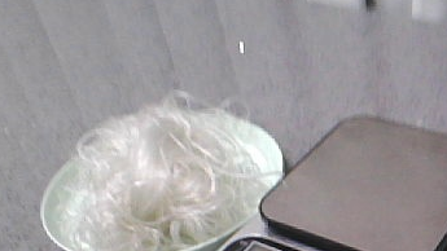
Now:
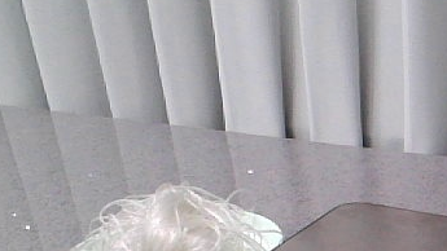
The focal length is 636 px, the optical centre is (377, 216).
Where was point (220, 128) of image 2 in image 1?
out of view
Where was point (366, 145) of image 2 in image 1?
[369, 4]
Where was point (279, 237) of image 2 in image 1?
[279, 159]
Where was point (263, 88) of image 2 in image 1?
out of view
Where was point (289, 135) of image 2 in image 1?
out of view
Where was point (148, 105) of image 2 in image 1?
out of view
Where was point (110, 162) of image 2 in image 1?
[86, 31]
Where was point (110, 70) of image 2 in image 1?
out of view
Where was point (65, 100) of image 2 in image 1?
out of view
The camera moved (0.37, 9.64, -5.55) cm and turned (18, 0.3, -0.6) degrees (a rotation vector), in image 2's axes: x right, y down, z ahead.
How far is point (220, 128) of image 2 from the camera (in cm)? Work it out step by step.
Match in image 1: out of view, so can't triangulate
Estimated depth: about 103.5 cm
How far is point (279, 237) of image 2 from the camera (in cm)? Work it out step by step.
Match in image 1: (279, 159)
Lens distortion: small
Without the rotation = (279, 159) rotated by (-18, -0.3, 0.6) degrees = (273, 360)
Parallax in y = 360 - 237 = 123 px
Pixels from centre = 360 - 216 = 144 px
Depth = (focal length * move down - pixels from centre * move ahead) / parallax = (636 * 9.64 - 144 * (-5.55)) / 123 = (6131.04 - (-799.2)) / 123 = 6930.24 / 123 = 56.3 cm
